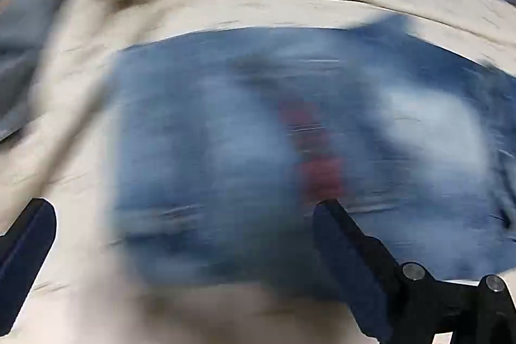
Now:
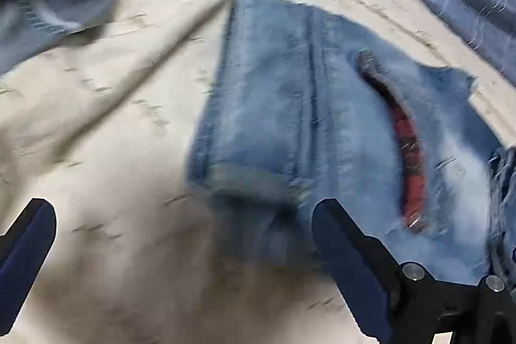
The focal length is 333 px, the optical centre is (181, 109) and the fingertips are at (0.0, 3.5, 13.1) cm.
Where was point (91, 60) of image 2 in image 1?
[17, 157]
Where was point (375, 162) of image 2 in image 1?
[268, 162]
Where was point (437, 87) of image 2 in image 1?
[363, 45]
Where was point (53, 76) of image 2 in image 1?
out of view
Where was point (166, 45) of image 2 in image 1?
[74, 123]
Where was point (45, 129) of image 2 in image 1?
out of view
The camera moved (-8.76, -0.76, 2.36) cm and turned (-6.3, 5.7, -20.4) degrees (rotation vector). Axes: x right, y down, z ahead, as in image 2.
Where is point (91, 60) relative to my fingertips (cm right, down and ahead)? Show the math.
In image 1: (17, 157)
Lens distortion: too large to triangulate
Depth: about 18.0 cm
Right of the camera: about -5.0 cm
Down from the camera: about -2.8 cm
From the fingertips = (right, down, depth) - fingertips = (-5.0, -2.8, 18.0) - (0.0, 3.5, 13.1) = (-5.0, -6.3, 4.9) cm
If I closed now, would that point be between the fingertips? no
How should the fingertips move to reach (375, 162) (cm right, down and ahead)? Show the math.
In image 1: (268, 162)
Lens distortion: too large to triangulate
Depth: about 16.0 cm
Right of the camera: about 10.7 cm
Down from the camera: about 2.9 cm
From the fingertips = (right, down, depth) - fingertips = (10.7, 2.9, 16.0) - (0.0, 3.5, 13.1) = (10.7, -0.6, 2.9) cm
If I closed now, would that point be between the fingertips? no
